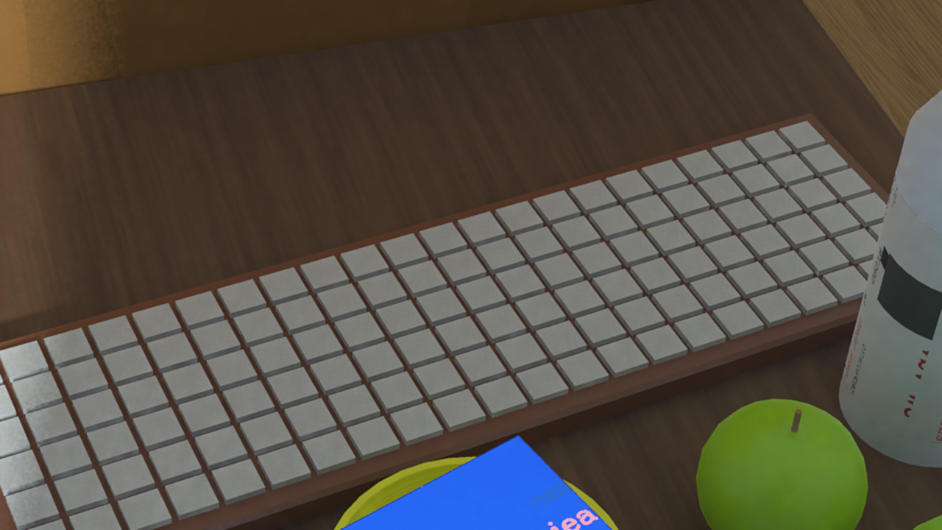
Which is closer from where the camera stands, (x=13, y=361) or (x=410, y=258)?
(x=13, y=361)

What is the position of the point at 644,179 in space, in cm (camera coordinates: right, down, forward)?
(8.0, -3.9, 89.2)

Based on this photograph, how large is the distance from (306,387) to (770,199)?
0.24 meters

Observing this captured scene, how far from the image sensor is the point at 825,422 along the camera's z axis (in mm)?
731

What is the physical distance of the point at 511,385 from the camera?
31.18 inches

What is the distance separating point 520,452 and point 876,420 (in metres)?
0.41

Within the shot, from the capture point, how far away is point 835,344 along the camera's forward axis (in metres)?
0.84

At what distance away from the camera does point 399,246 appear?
85.0cm

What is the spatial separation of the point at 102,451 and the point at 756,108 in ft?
1.26

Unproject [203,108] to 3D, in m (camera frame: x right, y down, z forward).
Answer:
(-0.130, -0.076, 0.941)

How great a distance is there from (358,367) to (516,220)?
0.11 metres

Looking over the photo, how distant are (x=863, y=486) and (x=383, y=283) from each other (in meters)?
0.23

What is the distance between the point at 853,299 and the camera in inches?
33.24

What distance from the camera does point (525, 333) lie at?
0.82 meters

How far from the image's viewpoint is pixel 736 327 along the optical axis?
0.82 metres

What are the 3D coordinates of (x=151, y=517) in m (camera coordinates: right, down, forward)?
(-0.121, 0.095, 0.732)

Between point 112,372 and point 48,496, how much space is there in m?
0.07

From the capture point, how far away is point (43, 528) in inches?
28.55

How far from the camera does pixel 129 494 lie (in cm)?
74.2
